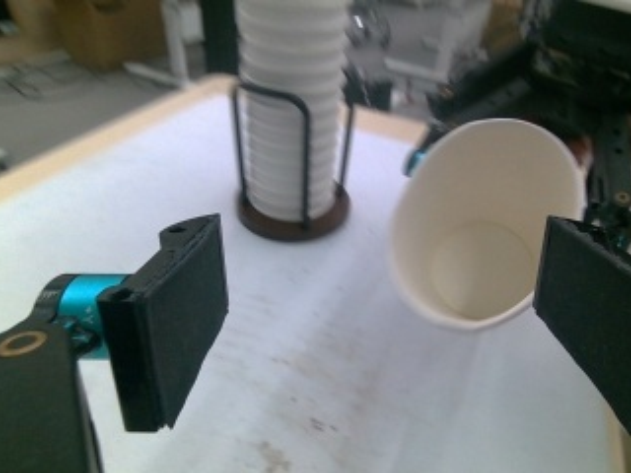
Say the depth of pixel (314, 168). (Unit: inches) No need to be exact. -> roughly 14 inches
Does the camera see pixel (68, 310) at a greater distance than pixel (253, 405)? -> no
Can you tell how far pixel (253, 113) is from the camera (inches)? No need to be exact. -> roughly 13 inches
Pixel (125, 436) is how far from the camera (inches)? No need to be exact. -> roughly 10 inches
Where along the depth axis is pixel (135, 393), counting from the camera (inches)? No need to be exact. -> roughly 3 inches
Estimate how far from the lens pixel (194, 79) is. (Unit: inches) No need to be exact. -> roughly 90 inches
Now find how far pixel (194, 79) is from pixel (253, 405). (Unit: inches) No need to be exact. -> roughly 91 inches
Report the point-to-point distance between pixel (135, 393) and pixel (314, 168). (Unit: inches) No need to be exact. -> roughly 11 inches
